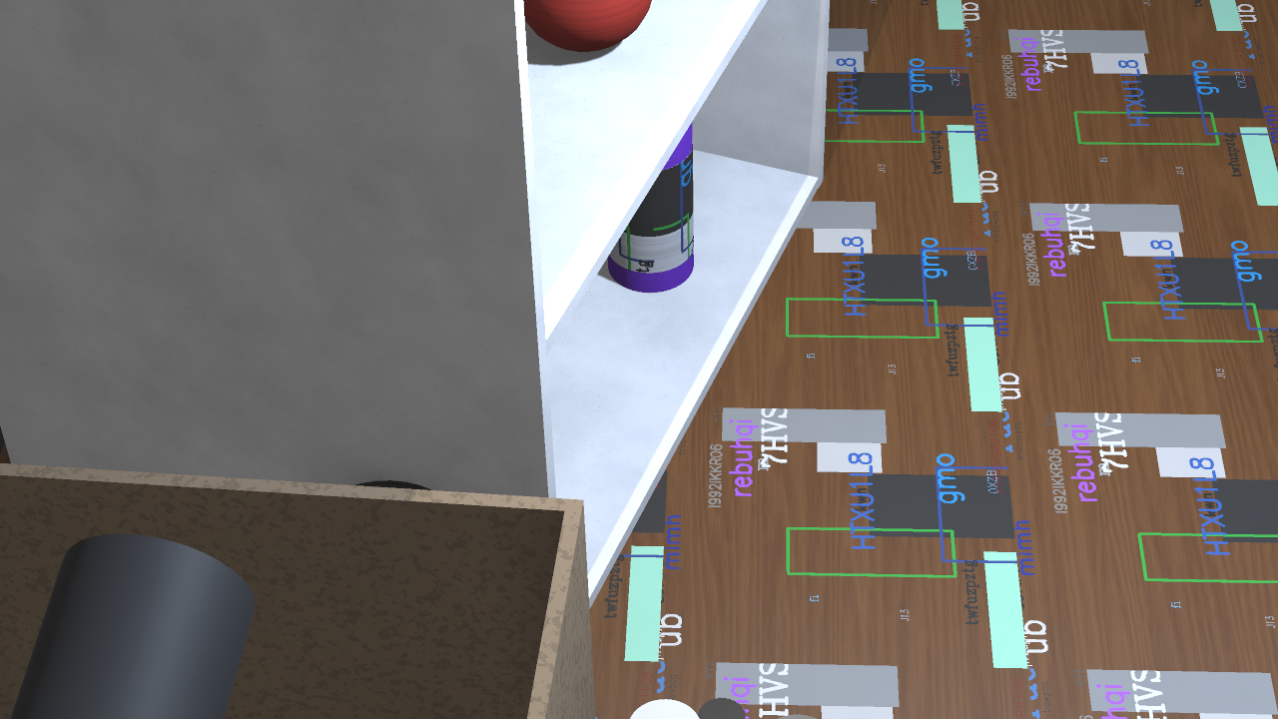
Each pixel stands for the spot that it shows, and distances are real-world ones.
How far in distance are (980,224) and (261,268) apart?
512 mm

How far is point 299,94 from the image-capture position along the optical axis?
97.8 cm

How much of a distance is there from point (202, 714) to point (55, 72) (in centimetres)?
30.4

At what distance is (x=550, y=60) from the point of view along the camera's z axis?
1.19 metres

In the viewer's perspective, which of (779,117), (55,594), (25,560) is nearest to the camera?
(55,594)

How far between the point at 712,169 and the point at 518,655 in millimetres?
509

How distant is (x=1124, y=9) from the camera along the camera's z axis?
1.57m

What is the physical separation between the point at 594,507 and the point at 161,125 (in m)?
0.33

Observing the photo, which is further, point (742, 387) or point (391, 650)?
point (742, 387)

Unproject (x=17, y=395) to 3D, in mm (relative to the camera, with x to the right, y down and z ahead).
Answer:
(-311, 18, 1191)

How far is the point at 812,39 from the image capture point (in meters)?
1.36

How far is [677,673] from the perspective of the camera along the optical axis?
1.16 meters

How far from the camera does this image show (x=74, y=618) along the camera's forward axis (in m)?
0.89

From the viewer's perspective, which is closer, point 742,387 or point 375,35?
point 375,35

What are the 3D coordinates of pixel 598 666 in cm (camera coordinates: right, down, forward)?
(-2.0, 15.1, 116.5)

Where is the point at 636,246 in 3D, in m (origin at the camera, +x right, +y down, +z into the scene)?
(-0.001, -0.064, 1.334)

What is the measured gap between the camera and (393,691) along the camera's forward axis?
3.365ft

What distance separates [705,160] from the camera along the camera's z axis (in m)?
1.45

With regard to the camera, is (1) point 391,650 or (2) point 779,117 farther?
(2) point 779,117

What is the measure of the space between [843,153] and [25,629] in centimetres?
63.4

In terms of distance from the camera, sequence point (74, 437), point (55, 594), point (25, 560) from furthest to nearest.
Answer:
point (74, 437)
point (25, 560)
point (55, 594)

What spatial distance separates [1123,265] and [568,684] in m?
0.58

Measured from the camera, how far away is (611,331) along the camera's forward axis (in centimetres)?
133.3
